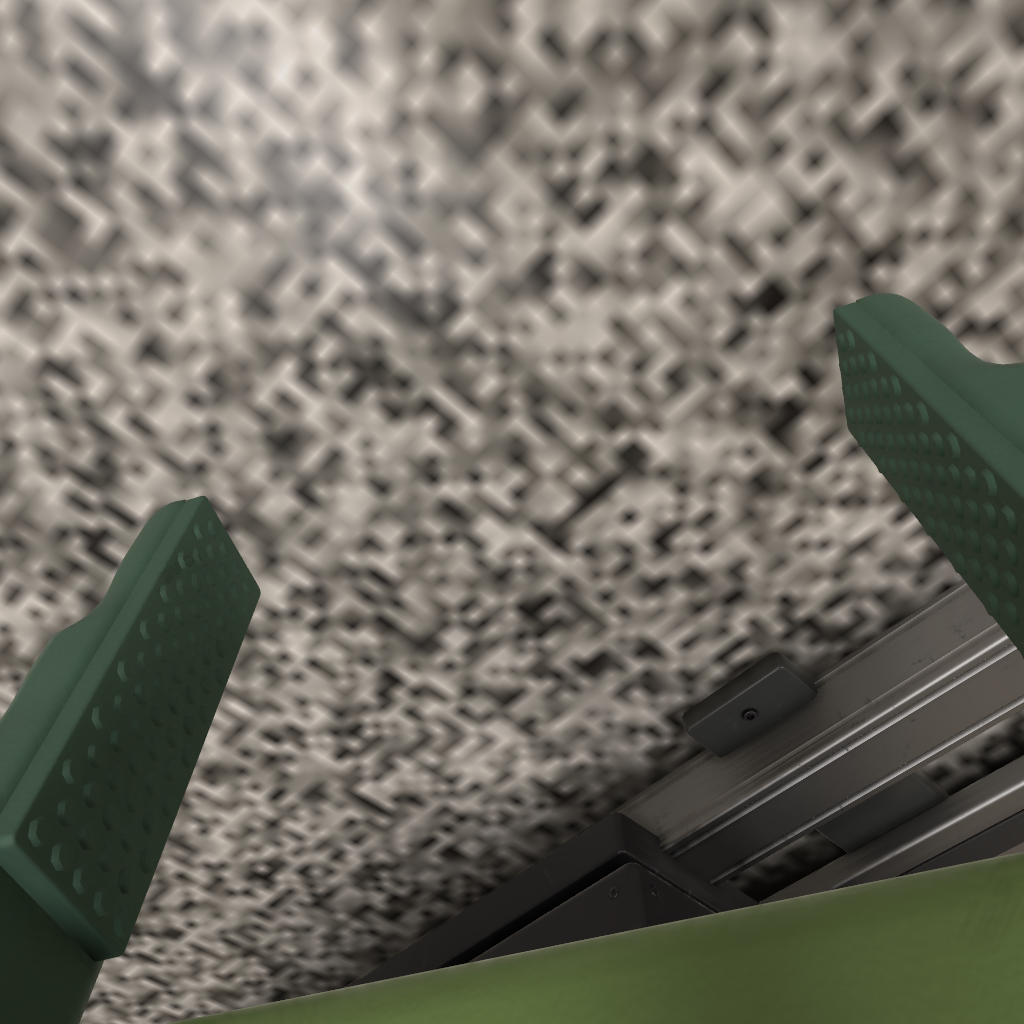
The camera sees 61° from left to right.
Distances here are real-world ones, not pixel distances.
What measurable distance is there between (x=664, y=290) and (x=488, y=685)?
8.02 inches

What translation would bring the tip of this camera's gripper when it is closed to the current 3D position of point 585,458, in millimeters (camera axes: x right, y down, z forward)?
(28, -13, 207)

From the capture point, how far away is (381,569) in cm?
38.1

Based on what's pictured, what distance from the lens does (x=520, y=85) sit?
0.915 feet

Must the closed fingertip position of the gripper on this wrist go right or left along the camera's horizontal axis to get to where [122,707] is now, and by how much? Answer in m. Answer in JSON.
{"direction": "left", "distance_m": 0.051}

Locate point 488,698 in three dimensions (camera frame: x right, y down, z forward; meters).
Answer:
(-0.011, 0.090, 0.424)

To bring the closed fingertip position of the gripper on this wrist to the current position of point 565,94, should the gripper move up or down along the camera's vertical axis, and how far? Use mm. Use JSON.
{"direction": "up", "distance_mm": 125}

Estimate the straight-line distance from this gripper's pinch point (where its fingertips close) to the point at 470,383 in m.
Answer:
0.193

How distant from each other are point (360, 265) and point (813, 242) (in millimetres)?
159

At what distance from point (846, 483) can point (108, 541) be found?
1.015 feet

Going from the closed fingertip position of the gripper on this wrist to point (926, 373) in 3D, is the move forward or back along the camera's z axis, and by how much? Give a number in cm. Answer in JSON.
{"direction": "back", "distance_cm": 3.7}

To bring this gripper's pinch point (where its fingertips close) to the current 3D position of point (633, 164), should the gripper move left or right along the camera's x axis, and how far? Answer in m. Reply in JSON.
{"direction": "right", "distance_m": 0.039}

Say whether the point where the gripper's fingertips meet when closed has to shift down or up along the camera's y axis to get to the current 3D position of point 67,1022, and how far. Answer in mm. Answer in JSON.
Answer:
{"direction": "down", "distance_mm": 63}

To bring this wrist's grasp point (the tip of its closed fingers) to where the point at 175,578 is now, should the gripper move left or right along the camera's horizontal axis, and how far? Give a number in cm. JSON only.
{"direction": "left", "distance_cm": 5.2}

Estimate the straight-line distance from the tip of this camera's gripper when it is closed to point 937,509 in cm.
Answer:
6.4

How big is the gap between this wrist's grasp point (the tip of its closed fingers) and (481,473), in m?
0.210

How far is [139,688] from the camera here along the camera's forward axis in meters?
0.115

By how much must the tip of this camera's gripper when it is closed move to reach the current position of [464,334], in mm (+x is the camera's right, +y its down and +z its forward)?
(-19, -57, 178)

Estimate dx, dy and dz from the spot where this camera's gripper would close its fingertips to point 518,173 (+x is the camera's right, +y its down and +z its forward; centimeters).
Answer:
(0.1, -10.5, 14.7)

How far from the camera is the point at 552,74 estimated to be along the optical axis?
0.277m
